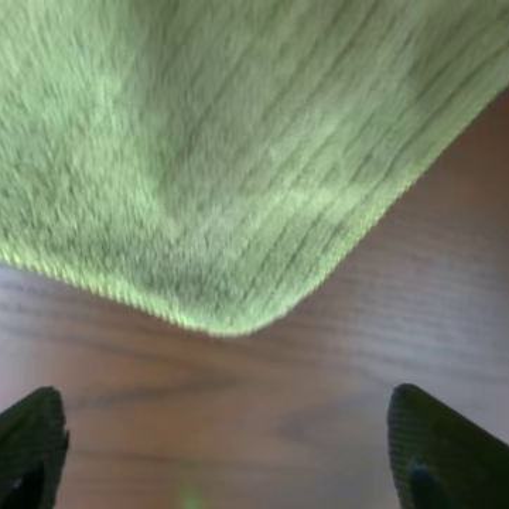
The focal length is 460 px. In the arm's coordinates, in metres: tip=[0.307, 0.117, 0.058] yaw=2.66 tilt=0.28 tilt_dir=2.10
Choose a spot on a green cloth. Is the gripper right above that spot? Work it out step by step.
Green cloth: at (163, 149)
Going straight down, the gripper lands at: (171, 244)
Gap right in the picture ≈ -0.001 m
Gap up in the picture ≈ 0.034 m
Picture right, in the arm's axes = (cos(yaw), sin(yaw)) = (cos(2.66), sin(2.66)) = (-0.886, 0.463)
Picture up, in the arm's axes = (-sin(yaw), cos(yaw)) = (-0.463, -0.886)
Move = gap right * picture right + gap up * picture up = -0.001 * (-0.886, 0.463) + 0.034 * (-0.463, -0.886) = (-0.015, -0.031) m
Goal = tip + move = (0.307, 0.117) + (-0.015, -0.031) = (0.292, 0.086) m
Distance to move = sqrt((-0.015)^2 + (-0.031)^2) = 0.034 m
Lined up (within 0.02 m)? 0.034 >= 0.02, so no
